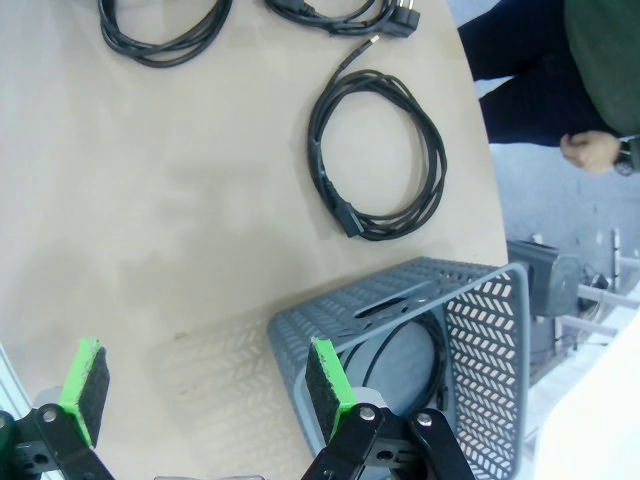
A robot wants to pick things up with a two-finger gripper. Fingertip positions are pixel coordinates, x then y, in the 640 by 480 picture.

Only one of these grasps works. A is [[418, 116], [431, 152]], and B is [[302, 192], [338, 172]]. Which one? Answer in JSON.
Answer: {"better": "B", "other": "too_narrow"}

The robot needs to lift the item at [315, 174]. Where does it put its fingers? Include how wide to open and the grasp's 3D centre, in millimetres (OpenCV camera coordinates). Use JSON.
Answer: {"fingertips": [[408, 138], [437, 122]], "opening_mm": 46, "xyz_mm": [112, -126, 368]}

